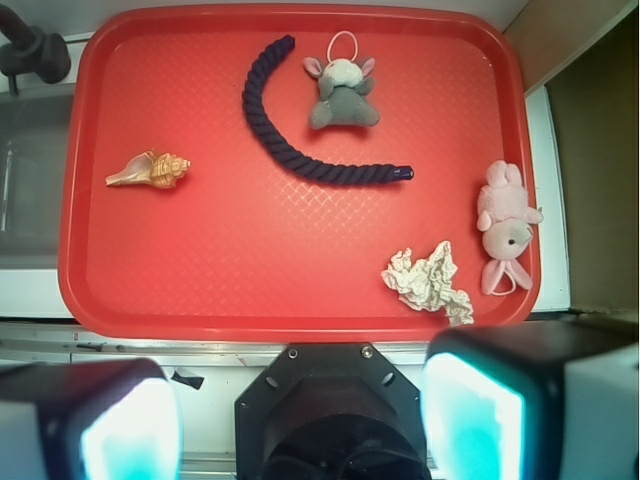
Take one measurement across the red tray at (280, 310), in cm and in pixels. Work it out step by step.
True span ~ 40.7 cm
Opposite edges: (66, 173), (532, 173)
Span in pixels = 532 - 66 = 466 px
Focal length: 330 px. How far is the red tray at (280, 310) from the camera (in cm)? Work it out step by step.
Distance from the camera = focal length * true span / span in pixels = 330 * 40.7 / 466 = 28.8 cm
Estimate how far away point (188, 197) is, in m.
0.28
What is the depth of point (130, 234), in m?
0.28
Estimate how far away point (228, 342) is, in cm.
27.6
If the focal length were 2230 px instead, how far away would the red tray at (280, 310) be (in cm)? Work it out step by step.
Distance from the camera = focal length * true span / span in pixels = 2230 * 40.7 / 466 = 194.8 cm
